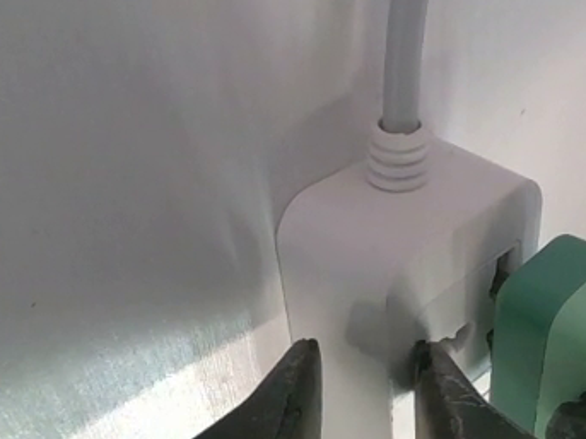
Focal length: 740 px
The distance from the camera to the spot at (412, 111) is 142 millimetres.
From where the picture was taken, the spot at (421, 395) is about 119 millimetres away.
The estimated depth of the spot at (390, 258) from the camera is 129 millimetres.
The z-distance from the camera to the spot at (205, 122) is 128 millimetres.
From the lens, the spot at (383, 183) is about 143 millimetres away.
The distance from the spot at (205, 122) to the spot at (412, 111) is 40 millimetres.
Looking through the camera, the spot at (197, 298) is about 142 millimetres away.
